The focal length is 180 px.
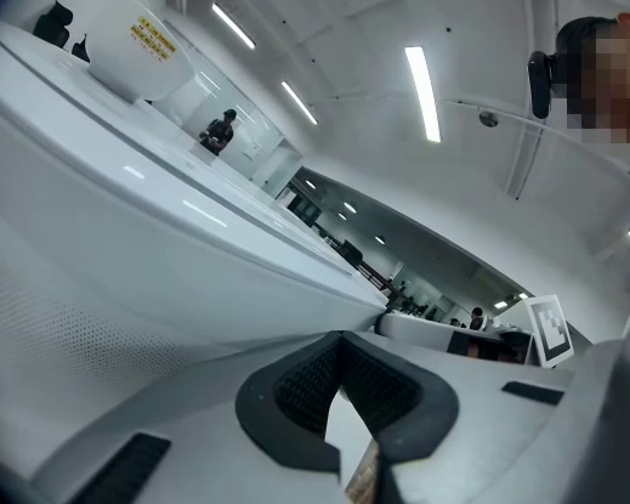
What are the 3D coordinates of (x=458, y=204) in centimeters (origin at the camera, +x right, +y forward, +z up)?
(239.2, 246.8, 79.1)

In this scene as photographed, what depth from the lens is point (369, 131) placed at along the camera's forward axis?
3.711 m

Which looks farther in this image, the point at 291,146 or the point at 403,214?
the point at 291,146

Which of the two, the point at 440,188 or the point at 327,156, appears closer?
the point at 440,188

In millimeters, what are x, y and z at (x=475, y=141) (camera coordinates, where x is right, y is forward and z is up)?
(2403, 1887, 1698)

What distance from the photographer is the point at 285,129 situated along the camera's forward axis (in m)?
4.612

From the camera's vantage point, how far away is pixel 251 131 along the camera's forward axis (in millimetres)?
4231

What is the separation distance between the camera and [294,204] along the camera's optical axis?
3.760m

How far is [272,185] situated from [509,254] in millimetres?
5804

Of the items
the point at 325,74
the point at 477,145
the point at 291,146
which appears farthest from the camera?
the point at 291,146

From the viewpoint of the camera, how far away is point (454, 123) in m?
1.949

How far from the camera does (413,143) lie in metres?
3.017

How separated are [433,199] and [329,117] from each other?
11.947 ft

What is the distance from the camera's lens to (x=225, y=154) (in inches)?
166.29

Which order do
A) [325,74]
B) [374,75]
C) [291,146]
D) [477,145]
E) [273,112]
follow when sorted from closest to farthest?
[477,145] → [374,75] → [325,74] → [273,112] → [291,146]

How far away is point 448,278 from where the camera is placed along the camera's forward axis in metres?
3.838

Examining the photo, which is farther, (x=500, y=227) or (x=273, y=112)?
(x=273, y=112)

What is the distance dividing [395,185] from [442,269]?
246.9 centimetres

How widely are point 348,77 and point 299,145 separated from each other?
259.8cm

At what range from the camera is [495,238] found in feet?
6.646

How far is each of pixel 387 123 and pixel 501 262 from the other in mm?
3385

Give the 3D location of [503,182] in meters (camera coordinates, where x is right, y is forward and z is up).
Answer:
(3.035, 1.953, 1.121)

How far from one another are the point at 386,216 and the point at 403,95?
303.1cm
